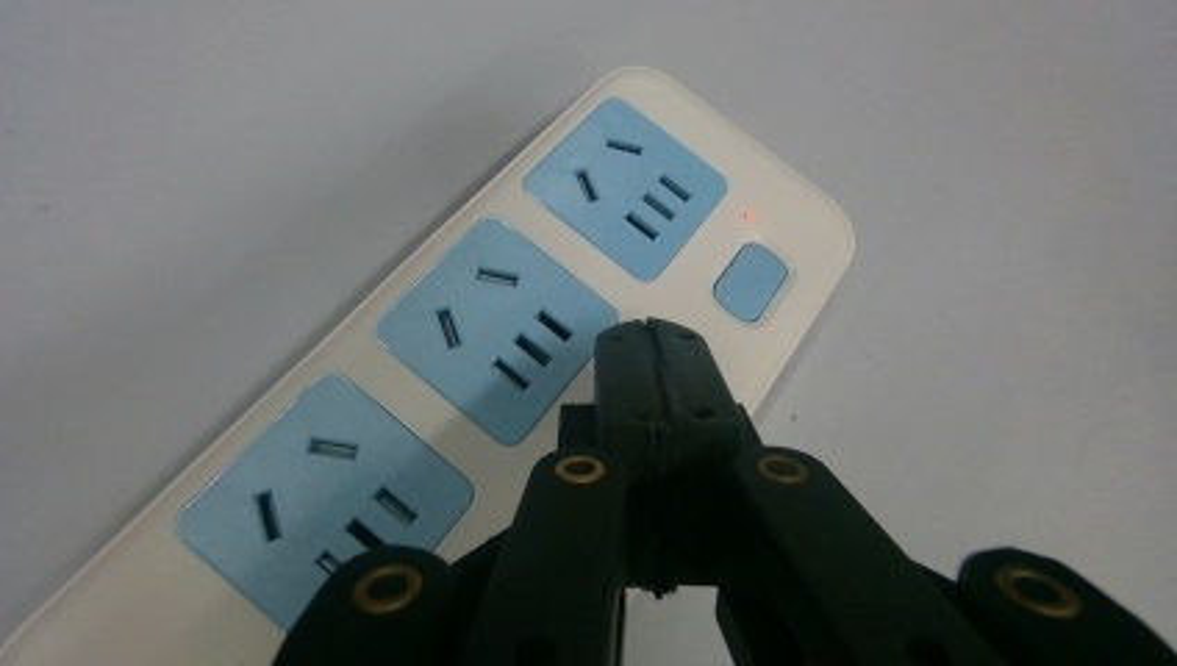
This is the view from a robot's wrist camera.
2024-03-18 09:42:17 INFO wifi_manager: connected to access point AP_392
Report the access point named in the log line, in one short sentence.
The access point in the log line is AP_392.

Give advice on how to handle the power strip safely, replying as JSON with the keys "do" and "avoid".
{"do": "hold it by the outer casing and keep it dry", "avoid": "pushing gripper tips or metal objects into the slots"}

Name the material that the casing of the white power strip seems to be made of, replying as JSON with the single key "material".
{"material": "plastic"}

How wide do my fingers need to spread to hold the blue switch located at column 750, row 281 in inches? Reply in plain English.
The blue switch located at column 750, row 281: about 0.5 in.

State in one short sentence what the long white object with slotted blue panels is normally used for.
It is used to supply electricity to several plugged-in devices at once.

